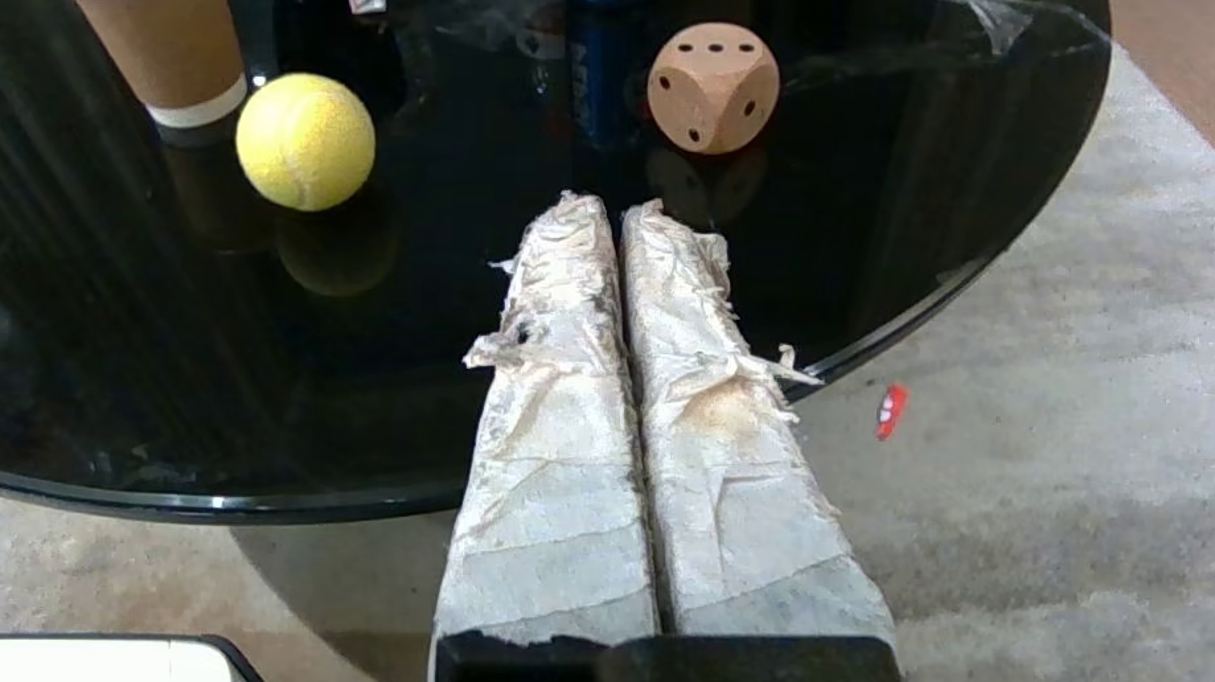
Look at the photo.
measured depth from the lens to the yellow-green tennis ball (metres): 0.396
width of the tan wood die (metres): 0.068
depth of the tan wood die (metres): 0.415
